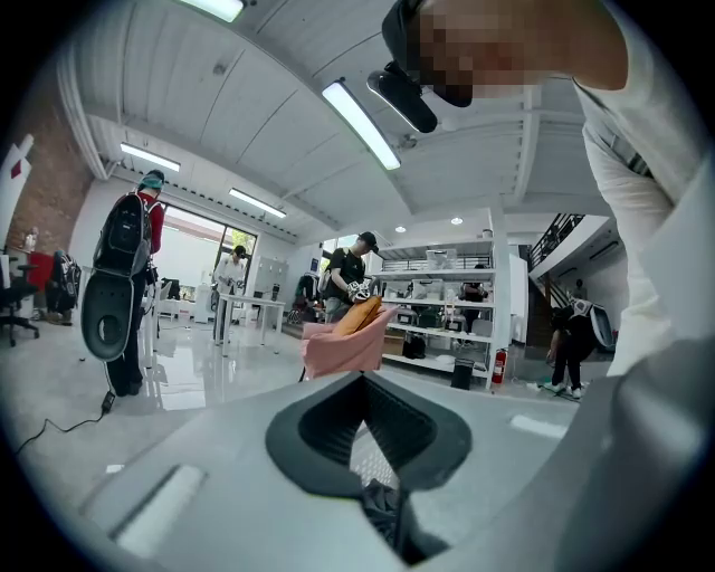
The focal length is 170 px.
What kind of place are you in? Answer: A bright indoor workshop or lab
If you measured from the camera, would the spot at pixel <279, 235> or the pink chair located at <345, 341> be closer? Answer: pink chair located at <345, 341>
Tell me which of the spot at pixel <221, 193> and the spot at pixel <263, 341> is more distant from the lens. Answer: spot at pixel <221, 193>
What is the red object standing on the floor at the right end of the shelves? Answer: It is a fire extinguisher.
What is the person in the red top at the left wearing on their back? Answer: A dark backpack
